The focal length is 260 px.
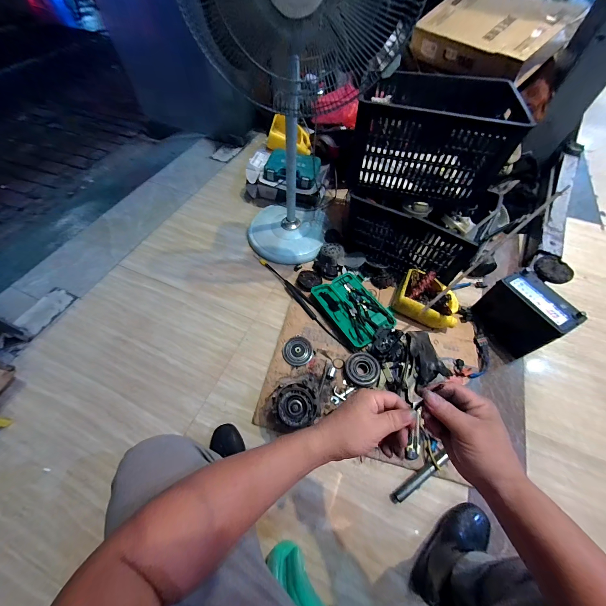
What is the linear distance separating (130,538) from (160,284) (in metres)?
1.01

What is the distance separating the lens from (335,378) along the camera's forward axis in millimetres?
871

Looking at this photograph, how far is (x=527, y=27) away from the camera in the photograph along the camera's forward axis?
112.3 centimetres

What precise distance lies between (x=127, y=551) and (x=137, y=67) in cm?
262.1

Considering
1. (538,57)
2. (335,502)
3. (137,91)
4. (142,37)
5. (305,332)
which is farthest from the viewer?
(137,91)

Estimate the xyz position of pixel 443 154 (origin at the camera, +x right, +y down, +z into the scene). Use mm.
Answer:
(442, -467, 830)

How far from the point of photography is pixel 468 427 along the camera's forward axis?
0.29 metres

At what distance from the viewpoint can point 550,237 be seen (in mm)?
1151

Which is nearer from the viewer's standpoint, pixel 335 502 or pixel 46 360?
pixel 335 502

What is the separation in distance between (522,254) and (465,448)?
4.380 ft

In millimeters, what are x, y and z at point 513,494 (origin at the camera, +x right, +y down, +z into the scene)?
(214, 195, 268)

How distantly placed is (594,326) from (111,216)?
2.28 m

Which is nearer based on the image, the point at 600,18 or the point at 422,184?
the point at 422,184

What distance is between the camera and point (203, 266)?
3.791ft

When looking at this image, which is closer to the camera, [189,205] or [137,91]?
[189,205]

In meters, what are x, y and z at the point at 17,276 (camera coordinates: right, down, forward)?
(-1.208, -0.113, 1.117)

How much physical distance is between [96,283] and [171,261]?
0.972 ft

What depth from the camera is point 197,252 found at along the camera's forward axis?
1212 millimetres

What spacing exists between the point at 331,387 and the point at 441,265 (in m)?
0.61

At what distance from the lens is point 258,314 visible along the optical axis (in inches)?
40.39

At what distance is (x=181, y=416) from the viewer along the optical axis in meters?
0.81

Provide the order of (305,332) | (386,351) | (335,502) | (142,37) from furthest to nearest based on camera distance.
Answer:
1. (142,37)
2. (305,332)
3. (386,351)
4. (335,502)

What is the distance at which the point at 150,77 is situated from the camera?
6.086 ft
